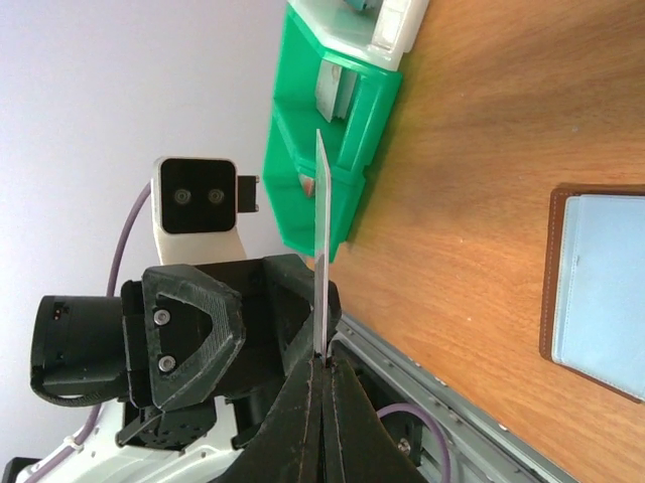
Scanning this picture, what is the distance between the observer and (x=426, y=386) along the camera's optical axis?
1.277 feet

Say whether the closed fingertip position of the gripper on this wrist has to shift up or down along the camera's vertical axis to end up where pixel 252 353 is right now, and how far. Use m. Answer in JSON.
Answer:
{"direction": "down", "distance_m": 0.025}

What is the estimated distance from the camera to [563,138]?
223 mm

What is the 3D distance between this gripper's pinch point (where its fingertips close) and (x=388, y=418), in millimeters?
343

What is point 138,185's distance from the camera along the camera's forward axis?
0.62 meters

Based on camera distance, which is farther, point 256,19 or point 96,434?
point 256,19

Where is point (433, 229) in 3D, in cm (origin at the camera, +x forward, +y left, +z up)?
(33.9, -9.8, 0.7)

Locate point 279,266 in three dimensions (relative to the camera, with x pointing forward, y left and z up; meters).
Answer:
(0.202, 0.020, -0.014)

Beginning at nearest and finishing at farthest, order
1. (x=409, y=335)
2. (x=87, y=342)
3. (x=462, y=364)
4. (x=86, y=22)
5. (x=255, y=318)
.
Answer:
(x=255, y=318) < (x=87, y=342) < (x=462, y=364) < (x=409, y=335) < (x=86, y=22)

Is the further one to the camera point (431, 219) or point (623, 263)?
point (431, 219)

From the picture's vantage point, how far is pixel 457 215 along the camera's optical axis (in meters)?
0.31

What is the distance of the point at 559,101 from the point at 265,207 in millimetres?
527

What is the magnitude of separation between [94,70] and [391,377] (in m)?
0.59

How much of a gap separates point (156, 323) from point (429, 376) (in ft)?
0.97

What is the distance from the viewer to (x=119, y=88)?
59.2 centimetres

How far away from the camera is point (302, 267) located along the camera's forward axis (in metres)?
0.19

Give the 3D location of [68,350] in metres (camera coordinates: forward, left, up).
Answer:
(0.234, 0.150, -0.067)

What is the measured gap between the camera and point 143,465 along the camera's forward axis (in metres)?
0.33

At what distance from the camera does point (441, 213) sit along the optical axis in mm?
328

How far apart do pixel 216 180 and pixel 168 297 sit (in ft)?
0.24

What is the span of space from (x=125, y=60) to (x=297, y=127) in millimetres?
328

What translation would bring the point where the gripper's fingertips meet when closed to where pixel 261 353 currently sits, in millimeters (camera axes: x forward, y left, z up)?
(109, 31, -26)

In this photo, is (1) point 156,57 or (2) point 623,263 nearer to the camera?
(2) point 623,263

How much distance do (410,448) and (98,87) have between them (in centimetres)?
62.8

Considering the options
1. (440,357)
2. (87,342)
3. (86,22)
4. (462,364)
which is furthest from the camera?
(86,22)

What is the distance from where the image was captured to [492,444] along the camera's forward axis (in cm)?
30.4

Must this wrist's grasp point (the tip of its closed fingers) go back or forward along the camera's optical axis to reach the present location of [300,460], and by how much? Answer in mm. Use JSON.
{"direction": "back", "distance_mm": 41}
